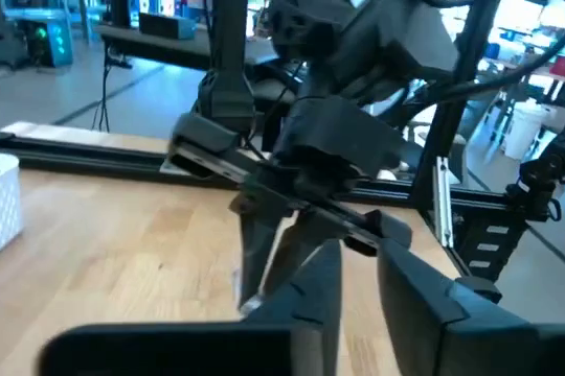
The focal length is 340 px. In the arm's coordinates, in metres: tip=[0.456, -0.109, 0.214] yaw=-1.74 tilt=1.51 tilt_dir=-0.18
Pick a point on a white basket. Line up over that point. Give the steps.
White basket: pixel (5, 224)
Going straight down, the gripper lands: below the picture
Offset right in the picture ~ -0.323 m
Offset up in the picture ~ 0.217 m
Picture right, in the arm's axes = (cos(yaw), sin(yaw)) = (cos(-1.74), sin(-1.74)) = (-0.168, -0.986)
Picture up, in the arm's axes = (-sin(yaw), cos(yaw)) = (0.986, -0.168)
Move = offset right * picture right + offset up * picture up = -0.323 * (-0.168, -0.986) + 0.217 * (0.986, -0.168) = (0.268, 0.282) m
Target = tip + move = (0.456, -0.109) + (0.268, 0.282) = (0.724, 0.173) m
Length of the move = sqrt(0.268**2 + 0.282**2) = 0.389 m
Lined up before the move (within 0.02 m)? 0.389 >= 0.02, so no
